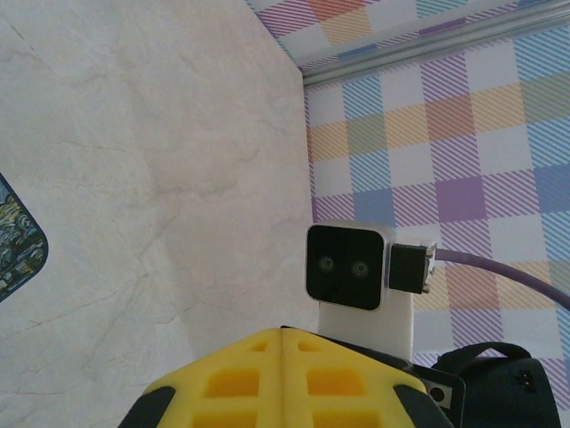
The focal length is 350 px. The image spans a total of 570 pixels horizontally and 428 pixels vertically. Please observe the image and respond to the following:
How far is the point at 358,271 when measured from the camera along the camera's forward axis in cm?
17.5

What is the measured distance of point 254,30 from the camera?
0.59 metres

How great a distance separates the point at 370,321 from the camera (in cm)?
18.5

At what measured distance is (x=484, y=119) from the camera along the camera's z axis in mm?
707

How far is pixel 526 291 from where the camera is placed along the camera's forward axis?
25.60 inches

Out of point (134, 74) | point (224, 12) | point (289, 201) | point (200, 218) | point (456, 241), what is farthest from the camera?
point (456, 241)

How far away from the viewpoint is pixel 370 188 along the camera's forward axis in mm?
789

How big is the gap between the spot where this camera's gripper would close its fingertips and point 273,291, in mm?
463

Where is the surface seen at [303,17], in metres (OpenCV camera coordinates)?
(0.044, -0.368, 0.647)

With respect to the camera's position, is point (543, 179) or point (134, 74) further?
point (543, 179)

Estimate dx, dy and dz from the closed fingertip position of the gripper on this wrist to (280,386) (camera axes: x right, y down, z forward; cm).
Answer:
(-0.1, -0.4, -3.0)

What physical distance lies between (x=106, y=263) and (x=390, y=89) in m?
0.72

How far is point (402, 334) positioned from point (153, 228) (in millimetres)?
238

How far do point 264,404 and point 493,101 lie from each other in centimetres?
82.2

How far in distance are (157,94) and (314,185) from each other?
53.8 cm

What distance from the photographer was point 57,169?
246 mm

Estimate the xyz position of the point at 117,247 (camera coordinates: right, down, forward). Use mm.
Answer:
(-134, 26, 286)

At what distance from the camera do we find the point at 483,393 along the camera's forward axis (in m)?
0.20

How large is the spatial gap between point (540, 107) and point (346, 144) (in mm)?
381

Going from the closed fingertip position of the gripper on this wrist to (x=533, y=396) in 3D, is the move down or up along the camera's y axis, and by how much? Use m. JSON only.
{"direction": "down", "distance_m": 0.066}

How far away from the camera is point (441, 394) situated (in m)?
0.16

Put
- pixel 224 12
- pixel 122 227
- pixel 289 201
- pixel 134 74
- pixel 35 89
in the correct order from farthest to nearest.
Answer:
pixel 289 201 → pixel 224 12 → pixel 134 74 → pixel 122 227 → pixel 35 89

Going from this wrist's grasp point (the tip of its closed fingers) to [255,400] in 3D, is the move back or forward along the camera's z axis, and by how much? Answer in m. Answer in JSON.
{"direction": "back", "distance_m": 0.034}

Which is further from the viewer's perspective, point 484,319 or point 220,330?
point 484,319

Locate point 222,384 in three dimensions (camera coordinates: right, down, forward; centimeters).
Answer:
(-1.2, 3.5, 7.1)

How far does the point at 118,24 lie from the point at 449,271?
0.69m

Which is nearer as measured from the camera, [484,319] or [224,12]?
[224,12]
